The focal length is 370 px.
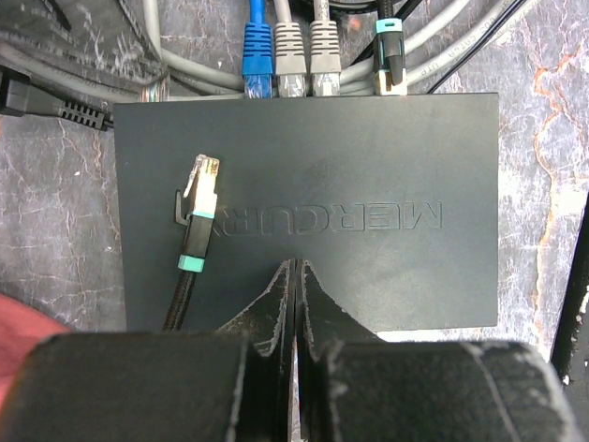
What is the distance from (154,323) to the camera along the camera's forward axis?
15.3cm

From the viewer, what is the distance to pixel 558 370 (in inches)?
7.30

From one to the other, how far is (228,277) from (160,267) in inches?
1.12

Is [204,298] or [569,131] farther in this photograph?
[569,131]

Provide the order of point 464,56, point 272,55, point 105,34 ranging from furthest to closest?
1. point 464,56
2. point 272,55
3. point 105,34

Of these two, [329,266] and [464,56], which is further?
[464,56]

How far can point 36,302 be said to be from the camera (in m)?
0.180

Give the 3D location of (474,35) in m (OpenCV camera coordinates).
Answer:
(0.091, -0.094, 0.184)

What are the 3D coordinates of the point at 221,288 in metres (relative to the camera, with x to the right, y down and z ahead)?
(-0.030, 0.028, 0.153)

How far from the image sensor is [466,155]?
0.153 m

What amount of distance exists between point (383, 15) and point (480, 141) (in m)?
0.068

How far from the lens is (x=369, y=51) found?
17.3 cm

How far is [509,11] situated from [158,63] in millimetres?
174

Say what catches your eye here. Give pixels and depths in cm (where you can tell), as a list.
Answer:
- blue plug (257, 53): 15.5 cm
- teal band (389, 26)
- switch (370, 156): 15.2 cm
- loose black teal-banded plug (201, 188): 14.0 cm

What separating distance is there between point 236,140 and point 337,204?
0.049 metres

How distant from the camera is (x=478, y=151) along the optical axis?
0.501ft

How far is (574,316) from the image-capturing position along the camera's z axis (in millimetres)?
185

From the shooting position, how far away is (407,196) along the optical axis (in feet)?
0.503
